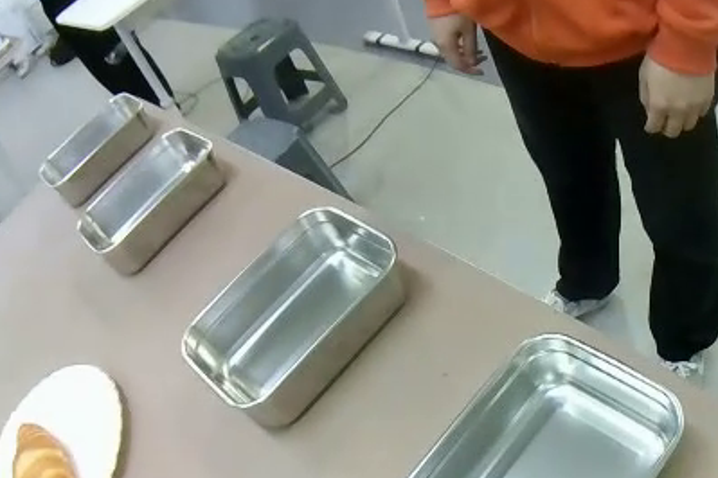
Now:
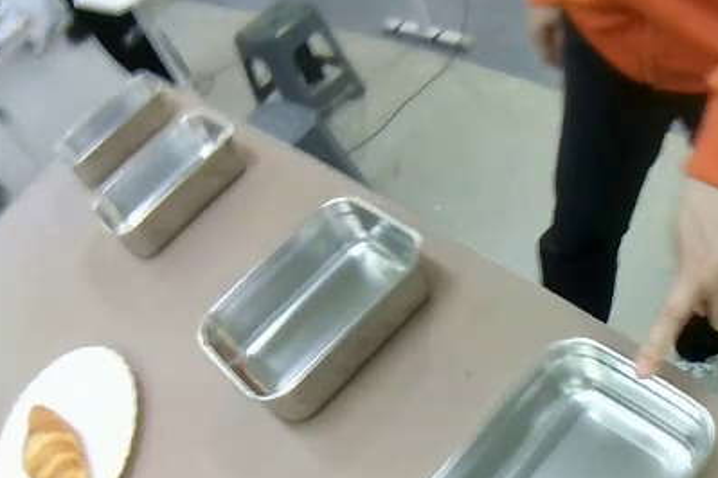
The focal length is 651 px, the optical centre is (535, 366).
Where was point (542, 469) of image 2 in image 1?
[519, 464]
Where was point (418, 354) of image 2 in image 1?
[395, 357]
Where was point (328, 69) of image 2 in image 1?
[309, 84]
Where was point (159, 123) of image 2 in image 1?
[140, 141]
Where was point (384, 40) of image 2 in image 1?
[365, 53]
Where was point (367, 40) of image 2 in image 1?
[348, 53]
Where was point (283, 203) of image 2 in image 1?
[262, 216]
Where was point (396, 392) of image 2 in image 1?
[375, 395]
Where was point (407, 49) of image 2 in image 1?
[388, 61]
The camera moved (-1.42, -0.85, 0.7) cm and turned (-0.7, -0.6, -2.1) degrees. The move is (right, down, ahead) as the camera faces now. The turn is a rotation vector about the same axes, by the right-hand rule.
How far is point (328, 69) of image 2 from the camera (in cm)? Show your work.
Same point in image 1: (309, 84)
Lens distortion: too large to triangulate
Depth: about 219.6 cm
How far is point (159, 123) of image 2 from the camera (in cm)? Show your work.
Same point in image 1: (140, 141)
Lens distortion: too large to triangulate
Depth: about 78.4 cm
